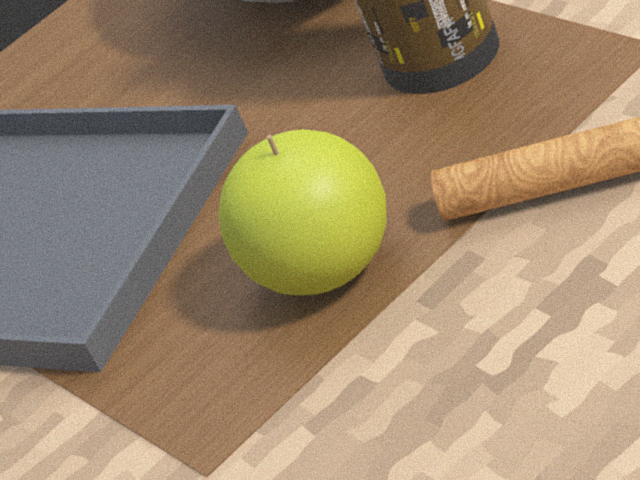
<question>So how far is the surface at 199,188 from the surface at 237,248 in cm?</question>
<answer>11.8</answer>
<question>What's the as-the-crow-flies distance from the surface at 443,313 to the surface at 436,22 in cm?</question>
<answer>18.0</answer>
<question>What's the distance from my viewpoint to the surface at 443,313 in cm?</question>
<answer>81.2</answer>
